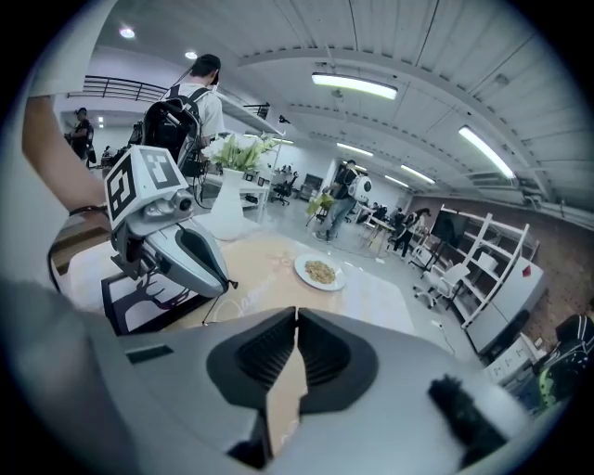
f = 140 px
The distance between the lens and the surface at x=389, y=185 is 15.1 feet.
The distance from the camera to the surface at x=420, y=163 is 10.4 feet.
Seen from the camera, the surface at x=312, y=333 lies at a depth of 0.3 feet.
Going straight from the surface at x=311, y=144 to the surface at x=242, y=228 covers 17.2 feet.
By my estimate, the surface at x=376, y=117 is 7.3 feet from the camera.
The distance from the camera to the surface at x=311, y=144 comes out to 14.6 feet.
